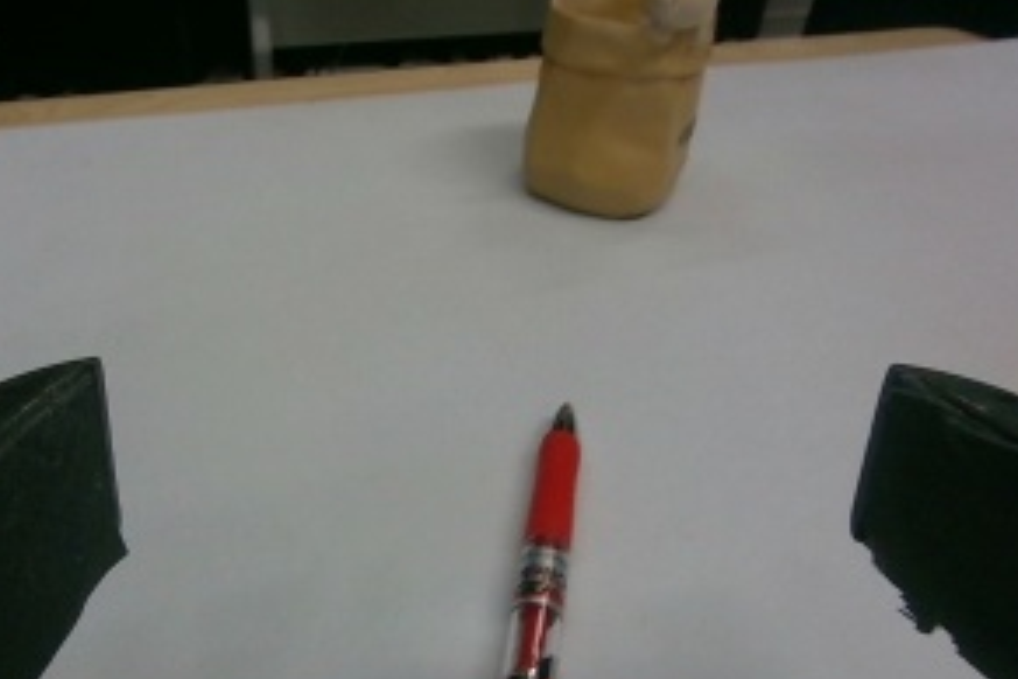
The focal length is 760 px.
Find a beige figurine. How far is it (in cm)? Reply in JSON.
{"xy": [627, 36], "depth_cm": 28.7}
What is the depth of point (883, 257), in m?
0.31
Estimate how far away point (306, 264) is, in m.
0.29
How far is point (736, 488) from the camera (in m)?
0.21
